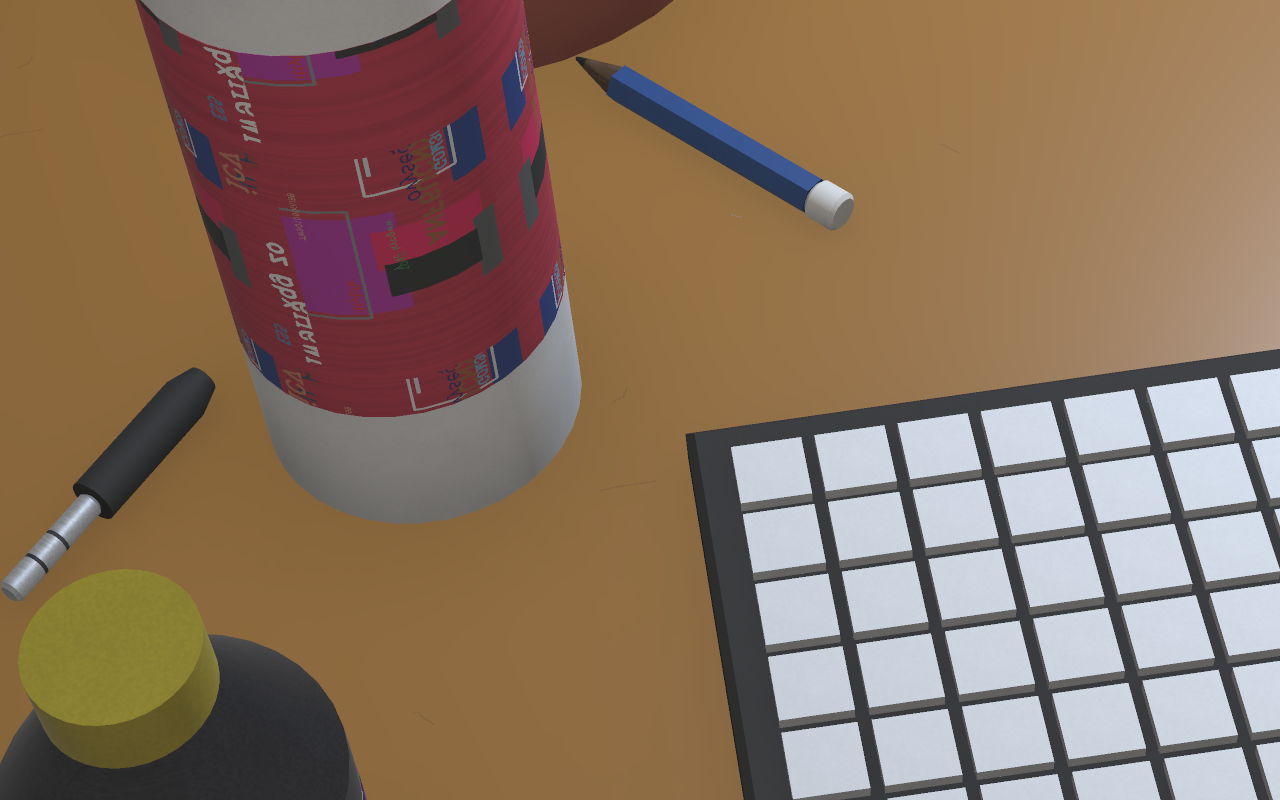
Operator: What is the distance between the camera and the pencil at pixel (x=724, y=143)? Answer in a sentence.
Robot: The pencil at pixel (x=724, y=143) has a depth from the camera of 67.6 centimetres.
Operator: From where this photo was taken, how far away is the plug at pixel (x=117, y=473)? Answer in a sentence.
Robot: The distance between the lens and the plug at pixel (x=117, y=473) is 62.5 centimetres.
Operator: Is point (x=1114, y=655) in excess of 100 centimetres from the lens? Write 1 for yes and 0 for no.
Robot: 0
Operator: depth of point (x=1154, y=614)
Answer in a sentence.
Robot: The camera sees point (x=1154, y=614) at a depth of 57.0 centimetres.
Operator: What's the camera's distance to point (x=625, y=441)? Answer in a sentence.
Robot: The distance between the lens and point (x=625, y=441) is 63.2 centimetres.
